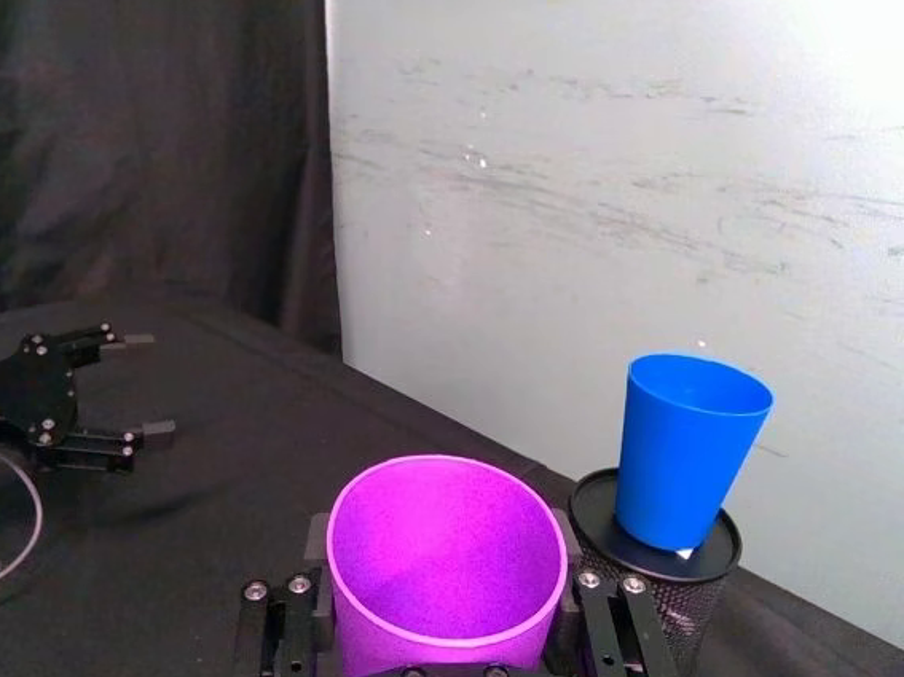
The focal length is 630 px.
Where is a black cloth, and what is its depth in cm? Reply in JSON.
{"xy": [115, 620], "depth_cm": 35.8}
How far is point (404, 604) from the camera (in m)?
0.169
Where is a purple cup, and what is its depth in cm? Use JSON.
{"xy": [445, 551], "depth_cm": 16.6}
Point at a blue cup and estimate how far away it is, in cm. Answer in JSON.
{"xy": [675, 429], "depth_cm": 27.3}
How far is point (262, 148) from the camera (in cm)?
91.4
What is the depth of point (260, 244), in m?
0.966
